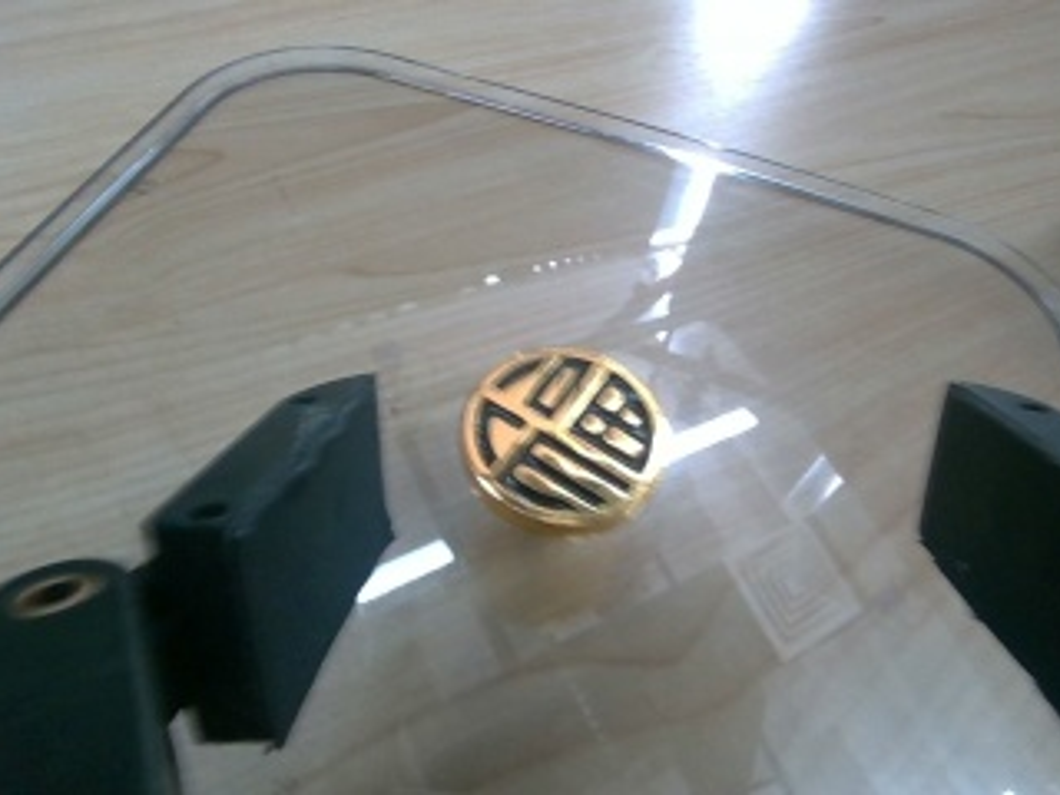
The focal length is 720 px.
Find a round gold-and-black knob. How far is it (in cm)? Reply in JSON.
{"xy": [561, 438], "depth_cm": 11.3}
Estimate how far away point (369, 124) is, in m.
0.197
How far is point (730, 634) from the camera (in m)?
0.133
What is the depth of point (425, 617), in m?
0.127
